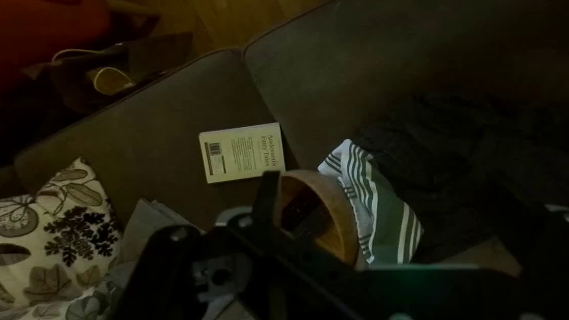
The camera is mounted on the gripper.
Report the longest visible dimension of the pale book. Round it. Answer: 8 inches.
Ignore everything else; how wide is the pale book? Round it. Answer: 5 inches.
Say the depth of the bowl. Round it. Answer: 30 inches.
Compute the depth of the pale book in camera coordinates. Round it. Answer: 37 inches.
